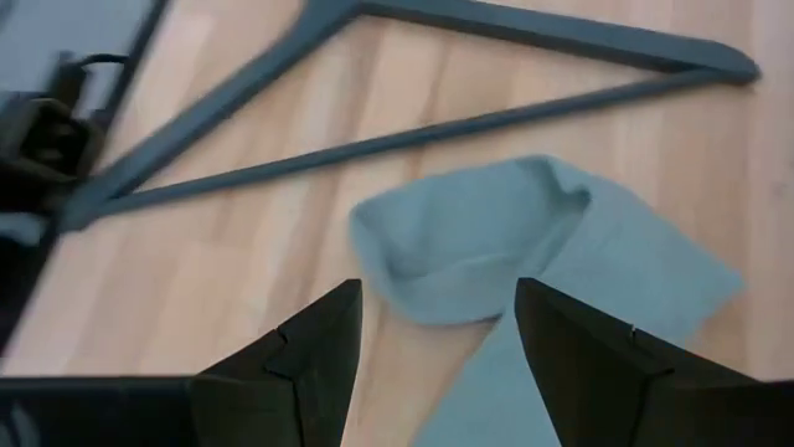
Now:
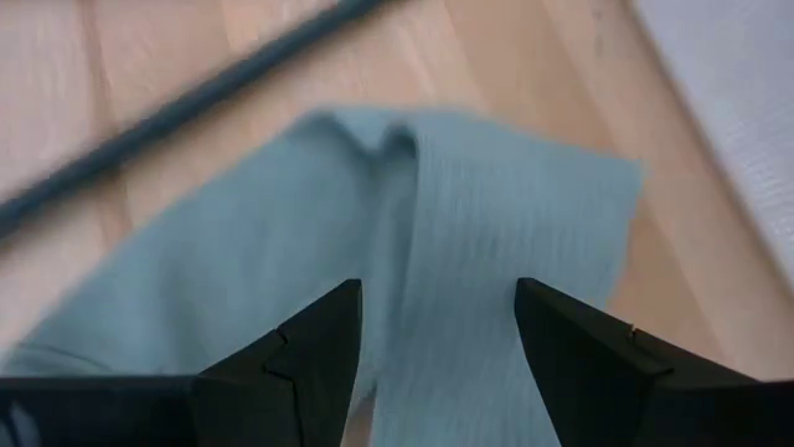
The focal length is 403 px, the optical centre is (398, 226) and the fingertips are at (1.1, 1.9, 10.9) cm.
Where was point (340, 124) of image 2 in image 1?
[551, 169]
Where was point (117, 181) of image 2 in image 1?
[421, 151]
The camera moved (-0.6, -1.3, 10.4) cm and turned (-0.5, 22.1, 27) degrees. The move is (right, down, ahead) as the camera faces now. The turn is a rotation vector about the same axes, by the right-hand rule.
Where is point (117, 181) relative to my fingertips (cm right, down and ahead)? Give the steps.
In image 1: (421, 151)
Lens distortion: small
With the camera's turn undone = (421, 151) rotated by (0.5, -22.1, -27) degrees = (225, 178)
Disparity in x = 225 - 117 = 108 px
Pixels from centre = 225 - 398 = -173 px
Depth = (focal length * move right - pixels from centre * move ahead) / disparity = (403 * (-0.6) - (-173) * 10.4) / 108 = (-241.8 - (-1799.2)) / 108 = 1557.4 / 108 = 14.4 cm
Right of the camera: about -10.2 cm
Down from the camera: about -1.6 cm
From the fingertips = (right, down, depth) - fingertips = (-10.2, -1.6, 14.4) - (1.1, 1.9, 10.9) = (-11.3, -3.5, 3.5) cm
Between the fingers? no
